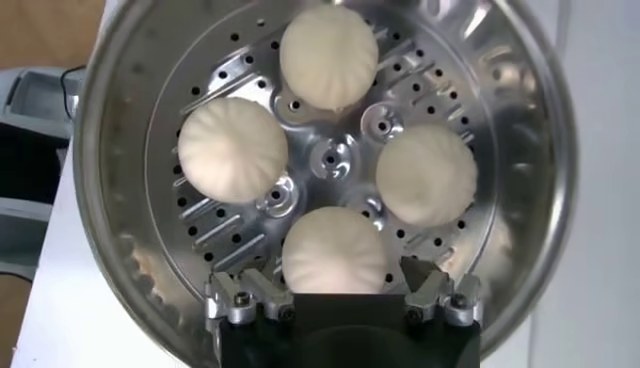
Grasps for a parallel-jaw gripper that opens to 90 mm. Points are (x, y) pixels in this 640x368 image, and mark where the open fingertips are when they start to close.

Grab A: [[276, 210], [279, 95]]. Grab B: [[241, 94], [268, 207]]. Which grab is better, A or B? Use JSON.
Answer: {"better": "B", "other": "slips"}

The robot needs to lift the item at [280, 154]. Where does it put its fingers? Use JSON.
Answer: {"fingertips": [[196, 199], [278, 108]]}

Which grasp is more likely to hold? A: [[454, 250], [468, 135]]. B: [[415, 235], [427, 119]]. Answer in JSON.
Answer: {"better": "B", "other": "slips"}

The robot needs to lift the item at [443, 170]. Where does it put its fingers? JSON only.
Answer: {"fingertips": [[406, 120], [437, 235]]}

